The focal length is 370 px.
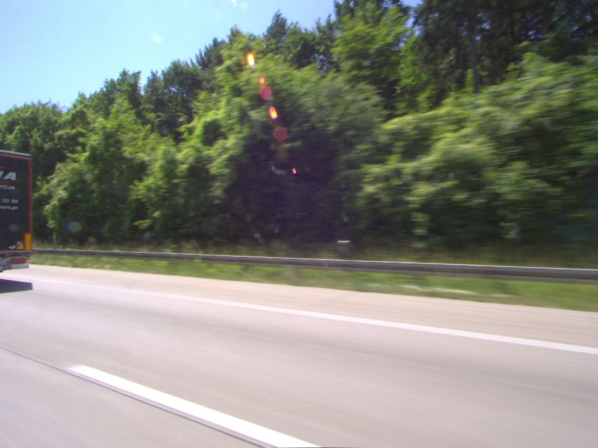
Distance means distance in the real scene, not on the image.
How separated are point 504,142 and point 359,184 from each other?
5.39 meters

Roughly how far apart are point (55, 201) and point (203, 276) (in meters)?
19.0

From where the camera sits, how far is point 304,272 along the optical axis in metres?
11.8

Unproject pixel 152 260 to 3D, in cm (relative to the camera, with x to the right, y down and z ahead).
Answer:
(-617, 148, 1575)

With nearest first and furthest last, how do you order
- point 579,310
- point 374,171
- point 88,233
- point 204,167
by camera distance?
point 579,310
point 374,171
point 204,167
point 88,233

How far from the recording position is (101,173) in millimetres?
24957

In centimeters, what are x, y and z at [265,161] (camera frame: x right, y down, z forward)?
(-154, -282, 1734)

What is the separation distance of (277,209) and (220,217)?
275 cm

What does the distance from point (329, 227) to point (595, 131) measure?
375 inches

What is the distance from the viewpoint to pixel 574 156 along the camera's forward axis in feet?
35.7

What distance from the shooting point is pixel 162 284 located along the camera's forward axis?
38.1 ft

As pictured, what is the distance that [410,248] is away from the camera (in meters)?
13.3

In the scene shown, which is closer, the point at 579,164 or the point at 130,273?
the point at 579,164

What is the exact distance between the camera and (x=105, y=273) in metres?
15.1

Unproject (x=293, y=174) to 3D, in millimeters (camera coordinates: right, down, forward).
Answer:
(-234, -2270, 17529)

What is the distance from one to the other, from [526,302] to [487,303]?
30.3 inches

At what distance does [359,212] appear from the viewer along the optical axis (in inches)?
578

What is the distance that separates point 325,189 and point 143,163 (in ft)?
43.3

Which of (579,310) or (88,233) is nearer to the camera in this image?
(579,310)

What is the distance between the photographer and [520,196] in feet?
35.9

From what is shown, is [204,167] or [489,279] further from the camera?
[204,167]

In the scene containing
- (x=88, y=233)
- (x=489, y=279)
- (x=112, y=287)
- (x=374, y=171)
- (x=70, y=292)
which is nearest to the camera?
(x=489, y=279)

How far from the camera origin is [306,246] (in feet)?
52.4
